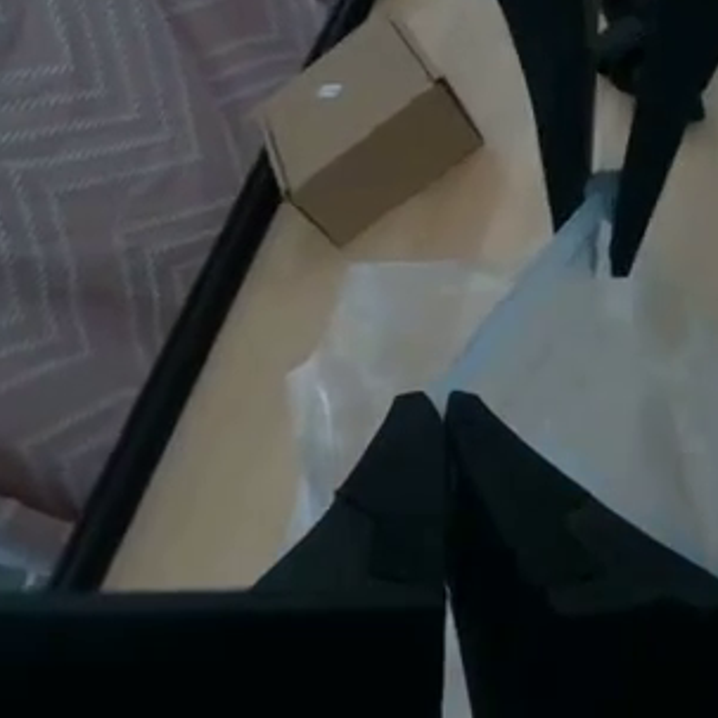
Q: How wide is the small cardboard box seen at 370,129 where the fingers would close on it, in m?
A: About 0.102 m.
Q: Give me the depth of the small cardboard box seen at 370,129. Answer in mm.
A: About 402 mm.
